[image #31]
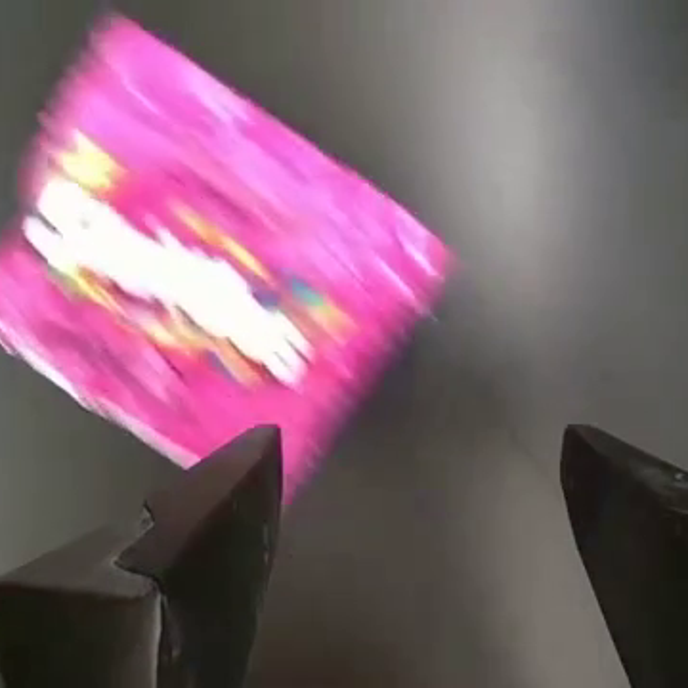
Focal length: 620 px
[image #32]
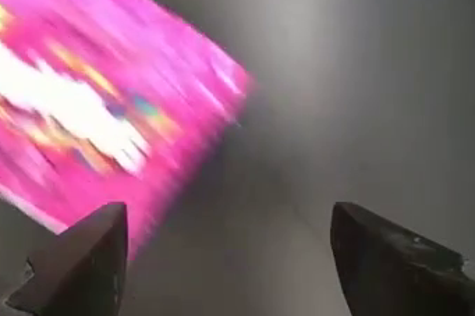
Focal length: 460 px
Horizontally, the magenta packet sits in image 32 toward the left.
